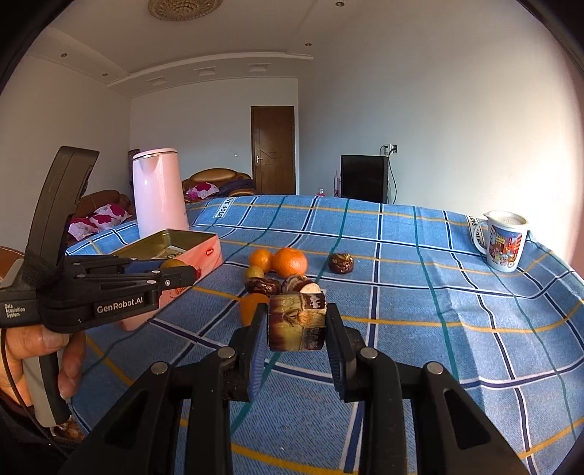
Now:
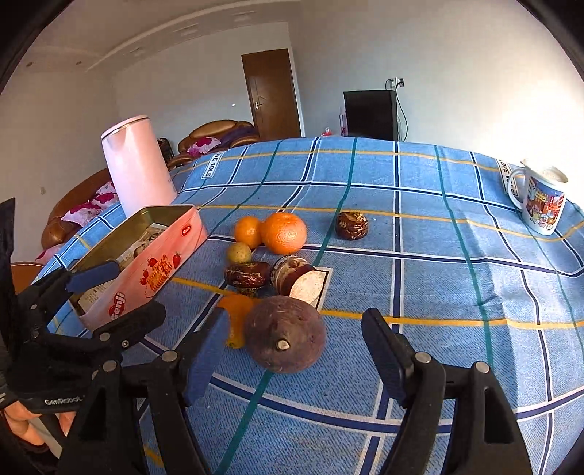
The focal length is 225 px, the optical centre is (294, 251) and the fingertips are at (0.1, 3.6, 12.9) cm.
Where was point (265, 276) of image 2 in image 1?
[278, 288]
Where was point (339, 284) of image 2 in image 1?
[331, 299]
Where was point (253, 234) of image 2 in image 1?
[266, 261]
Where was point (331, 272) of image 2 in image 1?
[325, 291]
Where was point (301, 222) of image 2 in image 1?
[304, 256]
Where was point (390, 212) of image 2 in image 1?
[371, 257]
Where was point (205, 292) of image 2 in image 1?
[225, 298]
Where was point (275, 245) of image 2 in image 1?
[284, 270]
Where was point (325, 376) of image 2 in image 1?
[322, 352]
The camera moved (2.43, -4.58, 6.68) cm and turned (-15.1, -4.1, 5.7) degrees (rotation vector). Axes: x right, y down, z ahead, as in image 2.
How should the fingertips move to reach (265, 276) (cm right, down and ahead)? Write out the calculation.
Same point in image 1: (278, 288)
Lens distortion: small
Corrected for the turn = (278, 288) rotated by (15.1, 4.1, -5.7) degrees = (295, 229)
Parallax in y = 229 − 276 = -47 px
Pixels from centre = 229 − 251 = -22 px
Depth = (focal length × move down − pixels from centre × move ahead) / parallax = (225 × (-4.58) − (-22) × 6.68) / (-47) = (-1030.5 − (-146.96)) / (-47) = -883.54 / (-47) = 18.8 cm
Right of the camera = (x − centre x) × depth / focal length = (265 − 294) × 18.8 / 225 = -2.4 cm
Down from the camera = (y − centre y) × depth / focal length = (276 − 251) × 18.8 / 225 = 2.1 cm
Offset = (right, down, depth) − fingertips = (-2.4, 2.1, 18.8) − (0.1, 3.6, 12.9) = (-2.5, -1.5, 5.9) cm
Between the fingers? no
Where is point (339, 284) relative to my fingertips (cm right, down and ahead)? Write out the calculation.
Same point in image 1: (331, 299)
Lens distortion: small
Corrected for the turn = (331, 299) rotated by (15.1, 4.1, -5.7) degrees = (349, 235)
Parallax in y = 235 − 284 = -49 px
Pixels from centre = 235 − 251 = -16 px
Depth = (focal length × move down − pixels from centre × move ahead) / parallax = (225 × (-4.58) − (-16) × 6.68) / (-49) = (-1030.5 − (-106.88)) / (-49) = -923.62 / (-49) = 18.8 cm
Right of the camera = (x − centre x) × depth / focal length = (339 − 294) × 18.8 / 225 = 3.8 cm
Down from the camera = (y − centre y) × depth / focal length = (284 − 251) × 18.8 / 225 = 2.8 cm
Offset = (right, down, depth) − fingertips = (3.8, 2.8, 18.8) − (0.1, 3.6, 12.9) = (3.7, -0.8, 5.9) cm
Between the fingers? no
